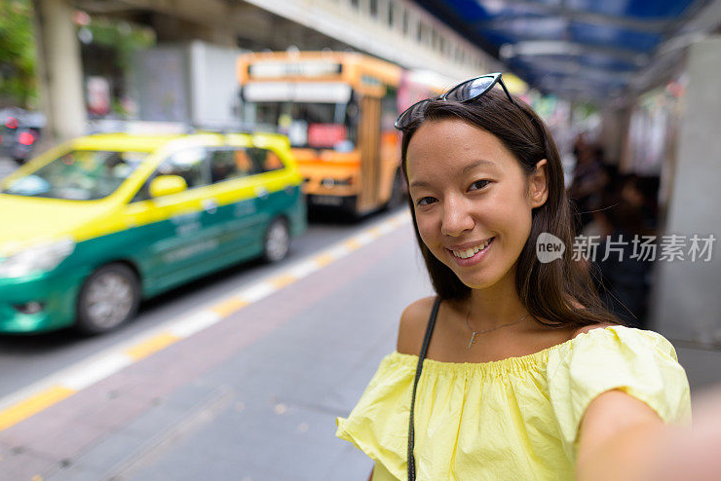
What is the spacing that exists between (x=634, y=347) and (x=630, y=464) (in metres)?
0.30

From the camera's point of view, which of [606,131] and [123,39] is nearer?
[606,131]

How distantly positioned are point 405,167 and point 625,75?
41.9ft

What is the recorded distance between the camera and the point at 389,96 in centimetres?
1113

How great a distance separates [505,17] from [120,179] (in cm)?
700

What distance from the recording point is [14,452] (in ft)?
10.2

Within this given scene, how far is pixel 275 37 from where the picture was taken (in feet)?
62.9

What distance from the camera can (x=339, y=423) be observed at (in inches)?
52.4

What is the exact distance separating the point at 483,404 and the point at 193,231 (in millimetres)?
5013

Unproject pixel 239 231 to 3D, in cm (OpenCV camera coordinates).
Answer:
(-145, -11, 646)

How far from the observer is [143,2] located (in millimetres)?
13147

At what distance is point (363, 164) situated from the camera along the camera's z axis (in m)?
10.0

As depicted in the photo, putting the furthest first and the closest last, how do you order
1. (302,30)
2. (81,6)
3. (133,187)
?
(302,30) → (81,6) → (133,187)

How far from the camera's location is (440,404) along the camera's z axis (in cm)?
118

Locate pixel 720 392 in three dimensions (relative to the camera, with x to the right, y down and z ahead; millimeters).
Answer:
(355, 150, 529)

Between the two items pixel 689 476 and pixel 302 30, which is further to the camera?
pixel 302 30

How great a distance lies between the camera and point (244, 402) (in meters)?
3.72

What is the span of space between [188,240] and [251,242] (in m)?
1.26

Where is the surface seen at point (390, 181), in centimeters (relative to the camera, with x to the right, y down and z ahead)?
(65, -128, 1175)

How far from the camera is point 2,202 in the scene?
4915 millimetres

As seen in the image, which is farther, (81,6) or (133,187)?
(81,6)

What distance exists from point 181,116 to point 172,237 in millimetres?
10600

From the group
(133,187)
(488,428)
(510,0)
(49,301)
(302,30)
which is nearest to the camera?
(488,428)
